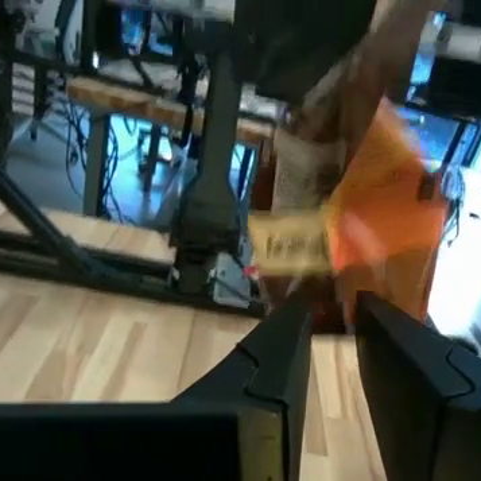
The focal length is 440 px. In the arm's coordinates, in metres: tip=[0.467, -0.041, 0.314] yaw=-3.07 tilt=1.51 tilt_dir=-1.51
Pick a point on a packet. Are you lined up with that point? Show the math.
Packet: at (363, 214)
Going straight down, the gripper lands at: (341, 314)
Error right in the image ~ -0.002 m
Error up in the image ~ 0.004 m
Image right, in the arm's axes = (cos(yaw), sin(yaw)) = (cos(-3.07), sin(-3.07)) = (-0.997, -0.072)
Image up, in the arm's axes = (-sin(yaw), cos(yaw)) = (0.072, -0.997)
Move = error right * image right + error up * image up = -0.002 * (-0.997, -0.072) + 0.004 * (0.072, -0.997) = (0.002, -0.004) m
Goal = tip + move = (0.467, -0.041) + (0.002, -0.004) = (0.469, -0.045) m
Distance to move = sqrt(0.002**2 + (-0.004)**2) = 0.004 m
Lined up (within 0.02 m)? 0.004 < 0.02, so yes
